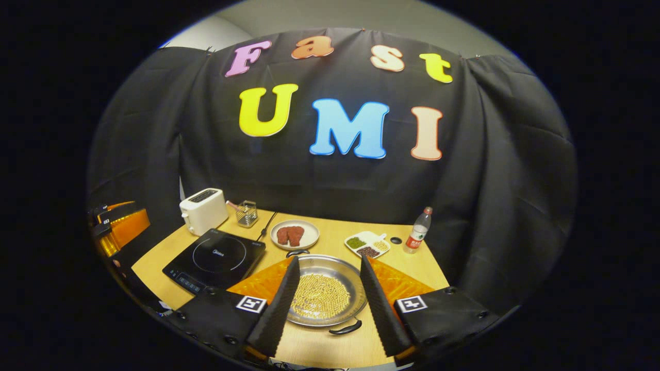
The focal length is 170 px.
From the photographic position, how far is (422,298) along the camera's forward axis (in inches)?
2.43

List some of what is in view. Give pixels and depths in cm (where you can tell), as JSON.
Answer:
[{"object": "black glass induction cooktop", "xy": [215, 256]}, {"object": "white divided dish", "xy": [366, 243], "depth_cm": 63.5}, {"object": "white round plate", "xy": [295, 235], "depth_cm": 65.2}, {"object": "light wooden desk", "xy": [412, 265], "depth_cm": 50.2}, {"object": "shallow round steel pot", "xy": [326, 298], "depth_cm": 37.2}]

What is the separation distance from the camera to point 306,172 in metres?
0.79

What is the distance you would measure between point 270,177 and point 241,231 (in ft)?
1.13

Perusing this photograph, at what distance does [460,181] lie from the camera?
26.63 inches

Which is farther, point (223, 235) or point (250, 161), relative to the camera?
point (250, 161)

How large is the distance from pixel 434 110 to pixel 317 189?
0.76m

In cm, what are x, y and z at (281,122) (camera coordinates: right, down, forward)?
(-23.5, -35.6, 69.1)

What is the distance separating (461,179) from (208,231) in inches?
48.01

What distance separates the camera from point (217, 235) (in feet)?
1.69

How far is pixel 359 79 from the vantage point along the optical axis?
1.985 feet

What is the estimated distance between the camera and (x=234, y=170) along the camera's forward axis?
0.81m

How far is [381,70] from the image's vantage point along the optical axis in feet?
1.89

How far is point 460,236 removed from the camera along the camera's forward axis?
709mm

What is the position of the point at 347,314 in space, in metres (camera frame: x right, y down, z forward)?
(0.041, 0.361, 0.307)

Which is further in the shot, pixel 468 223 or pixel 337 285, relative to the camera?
pixel 468 223

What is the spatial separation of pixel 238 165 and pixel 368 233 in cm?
78.0

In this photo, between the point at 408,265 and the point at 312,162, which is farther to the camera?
the point at 312,162
